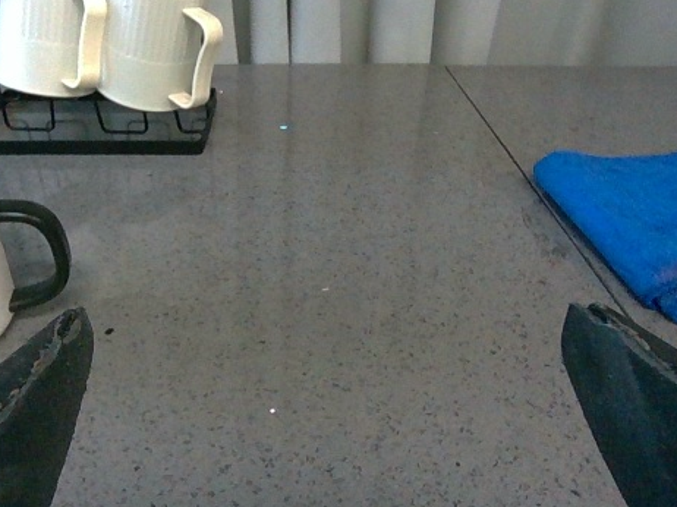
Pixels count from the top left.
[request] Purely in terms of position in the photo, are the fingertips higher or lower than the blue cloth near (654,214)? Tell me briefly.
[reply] In the photo, the fingertips appear lower than the blue cloth near (654,214).
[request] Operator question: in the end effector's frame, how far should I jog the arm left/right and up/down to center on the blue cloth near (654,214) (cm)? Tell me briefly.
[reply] Go 25 cm to the right and 14 cm down.
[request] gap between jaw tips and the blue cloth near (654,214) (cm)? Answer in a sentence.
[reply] The straight-line distance between the gripper tips and the blue cloth near (654,214) is 38 cm.
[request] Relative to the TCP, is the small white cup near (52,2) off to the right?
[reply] No
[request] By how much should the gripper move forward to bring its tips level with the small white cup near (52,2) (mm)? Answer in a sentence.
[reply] The forward distance from the fingertips along the tool axis to the small white cup near (52,2) is 368 mm.
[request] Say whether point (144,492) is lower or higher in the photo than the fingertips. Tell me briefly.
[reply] In the photo, point (144,492) appears lower than the fingertips.
